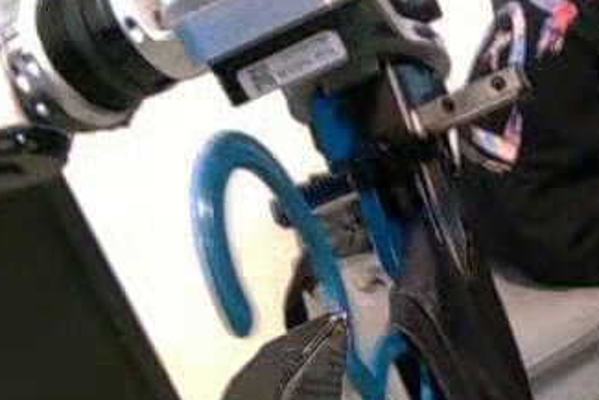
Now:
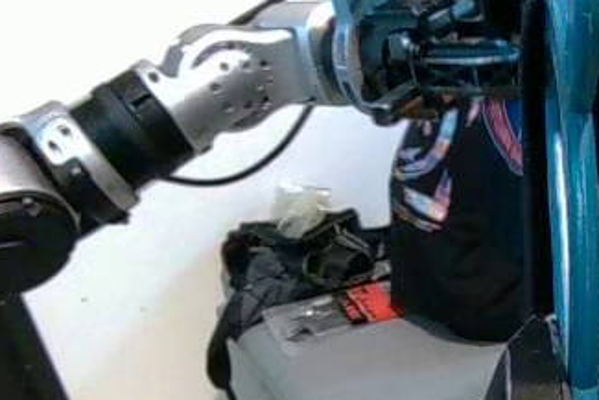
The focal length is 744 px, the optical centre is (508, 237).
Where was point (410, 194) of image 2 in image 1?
[478, 133]
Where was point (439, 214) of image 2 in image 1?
[509, 154]
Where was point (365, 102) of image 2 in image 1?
moved
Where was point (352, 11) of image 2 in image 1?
moved
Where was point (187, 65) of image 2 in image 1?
moved
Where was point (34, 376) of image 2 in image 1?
[121, 331]
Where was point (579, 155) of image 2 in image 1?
moved
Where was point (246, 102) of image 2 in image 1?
moved
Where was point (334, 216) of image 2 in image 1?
hidden
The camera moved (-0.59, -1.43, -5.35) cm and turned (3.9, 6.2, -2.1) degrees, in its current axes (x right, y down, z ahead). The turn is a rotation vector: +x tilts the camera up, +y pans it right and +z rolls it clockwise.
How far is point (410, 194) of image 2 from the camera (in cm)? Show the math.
Match in image 1: (478, 133)
Lens distortion: small
Without the rotation = (478, 133) rotated by (-3.9, -6.2, 2.1) degrees = (400, 181)
Shift in y = 181 - 194 = -13 px
Pixels from centre = 181 - 237 = -56 px
Depth = (focal length × move down - pixels from centre × move ahead) / shift = (744 × (-1.43) - (-56) × (-5.35)) / (-13) = (-1063.92 - 299.6) / (-13) = -1363.52 / (-13) = 104.9 cm
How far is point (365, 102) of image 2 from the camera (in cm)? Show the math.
Match in image 1: it moved, so can't triangulate
Estimated depth ≈ 37.3 cm
